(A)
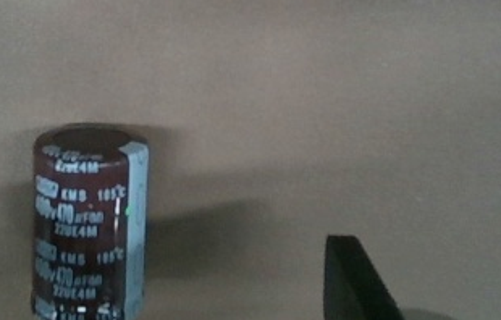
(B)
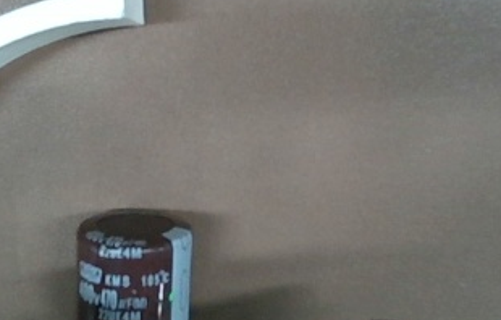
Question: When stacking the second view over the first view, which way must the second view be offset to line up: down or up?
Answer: Up

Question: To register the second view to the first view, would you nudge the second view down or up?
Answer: Up

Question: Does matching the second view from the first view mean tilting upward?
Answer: Yes

